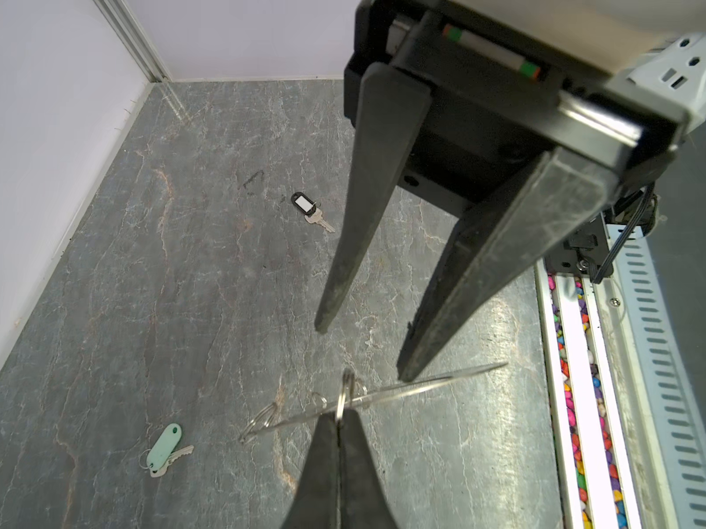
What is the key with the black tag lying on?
A grey, marble-patterned surface

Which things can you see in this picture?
There are two keys with tags, a long thin metallic object, dark gripper jaws, a grey veined surface, white walls and some strips with colourful bits in them.

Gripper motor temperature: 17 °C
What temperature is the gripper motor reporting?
The gripper motor is reporting 17 °C.

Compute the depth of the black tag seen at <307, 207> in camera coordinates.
45.6cm.

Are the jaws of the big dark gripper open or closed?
Open

